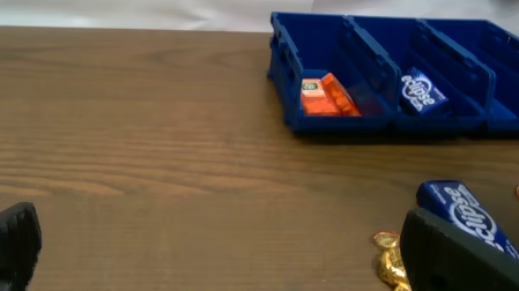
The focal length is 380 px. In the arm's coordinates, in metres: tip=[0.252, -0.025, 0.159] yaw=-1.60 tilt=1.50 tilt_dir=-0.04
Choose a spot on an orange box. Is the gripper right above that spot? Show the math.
Orange box: at (338, 94)
Going straight down, the gripper lands: below the image
Offset right in the image: about 0.130 m
Offset up in the image: about 0.301 m
Image right, in the arm's axes = (cos(yaw), sin(yaw)) = (cos(-1.60), sin(-1.60)) = (-0.029, -1.000)
Image up, in the arm's axes = (-sin(yaw), cos(yaw)) = (1.000, -0.029)
Move = offset right * image right + offset up * image up = 0.130 * (-0.029, -1.000) + 0.301 * (1.000, -0.029) = (0.297, -0.139) m
New position = tip + move = (0.252, -0.025) + (0.297, -0.139) = (0.549, -0.164) m
Length of the move = sqrt(0.297^2 + (-0.139)^2) = 0.328 m
Lined up (within 0.02 m)? 0.328 >= 0.02, so no
